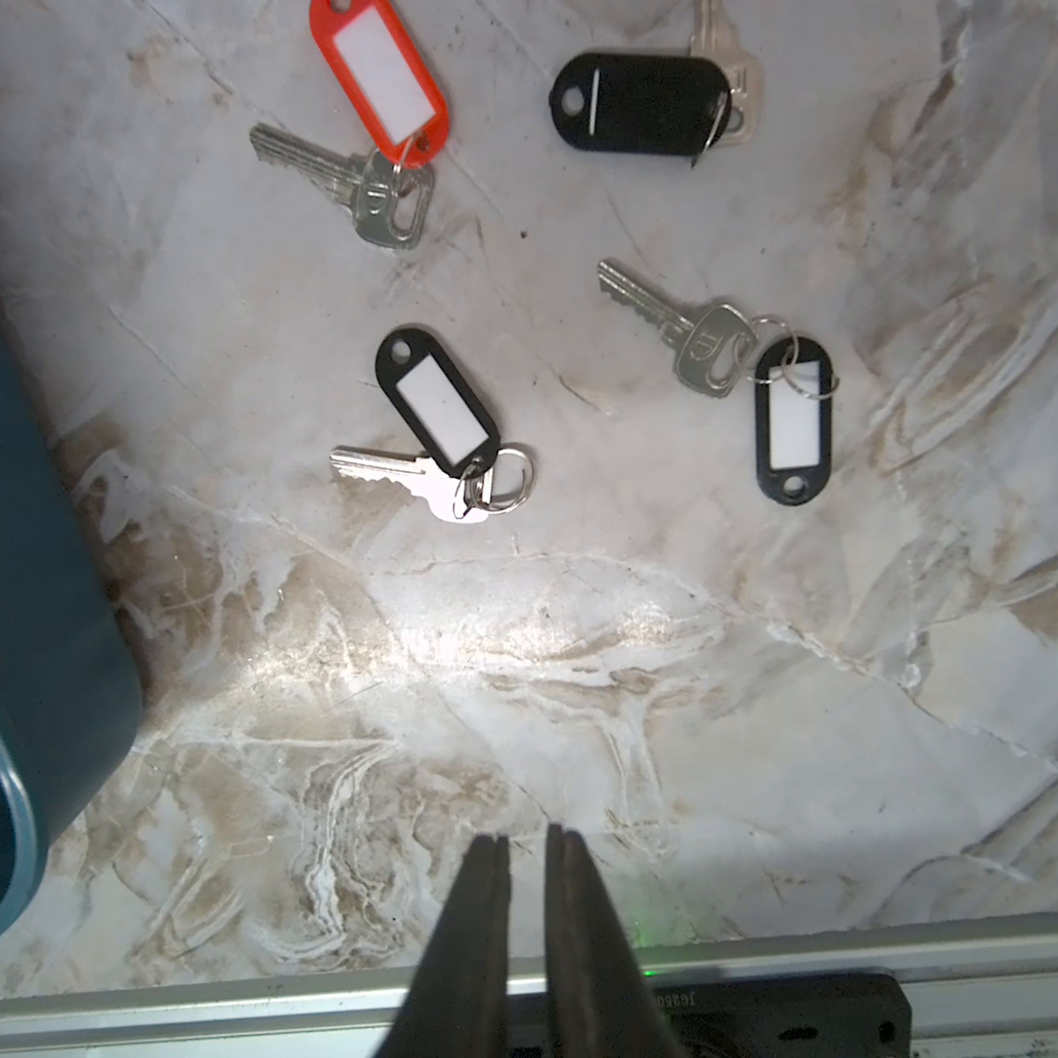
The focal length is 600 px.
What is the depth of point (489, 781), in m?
0.223
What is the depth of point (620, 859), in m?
0.231
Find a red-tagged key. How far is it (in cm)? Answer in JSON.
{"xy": [361, 38], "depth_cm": 16.1}
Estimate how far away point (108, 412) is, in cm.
19.2
